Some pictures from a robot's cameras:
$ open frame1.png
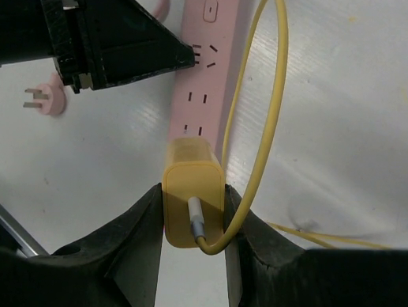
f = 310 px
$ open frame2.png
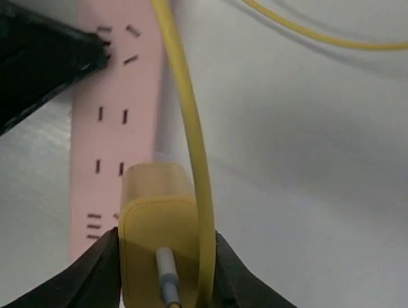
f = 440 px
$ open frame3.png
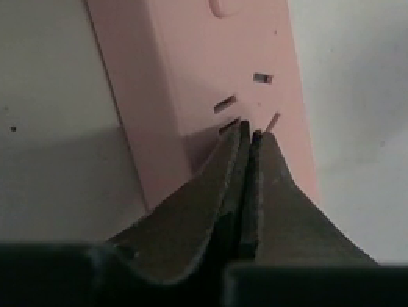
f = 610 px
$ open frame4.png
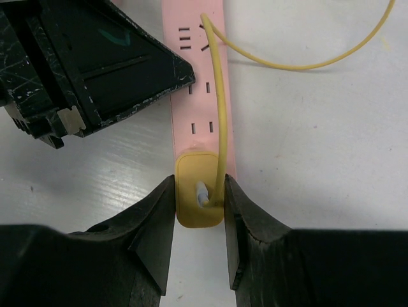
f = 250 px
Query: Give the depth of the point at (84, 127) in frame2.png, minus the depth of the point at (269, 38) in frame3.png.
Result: 7.6cm
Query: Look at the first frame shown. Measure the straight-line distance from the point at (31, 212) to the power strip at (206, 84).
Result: 30.4cm
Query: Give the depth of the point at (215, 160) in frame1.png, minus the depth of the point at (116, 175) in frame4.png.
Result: -6.2cm
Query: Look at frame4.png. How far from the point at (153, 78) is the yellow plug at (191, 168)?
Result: 5.6cm
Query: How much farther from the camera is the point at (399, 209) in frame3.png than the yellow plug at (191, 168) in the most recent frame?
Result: 13.2cm
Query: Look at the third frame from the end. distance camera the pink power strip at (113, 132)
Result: 22.8cm
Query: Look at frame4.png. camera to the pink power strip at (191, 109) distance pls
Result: 17.5cm
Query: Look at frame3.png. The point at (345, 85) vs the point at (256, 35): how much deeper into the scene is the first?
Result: 8.0cm
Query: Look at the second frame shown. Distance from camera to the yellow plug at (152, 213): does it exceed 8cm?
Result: Yes
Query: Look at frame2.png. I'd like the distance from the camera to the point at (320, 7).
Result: 23.9cm
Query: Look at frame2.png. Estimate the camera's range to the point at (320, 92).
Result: 24.9cm
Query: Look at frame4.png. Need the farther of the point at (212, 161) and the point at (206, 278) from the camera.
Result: The point at (206, 278)
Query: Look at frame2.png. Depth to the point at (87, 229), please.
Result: 24.5cm
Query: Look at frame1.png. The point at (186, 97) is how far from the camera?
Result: 26.6cm
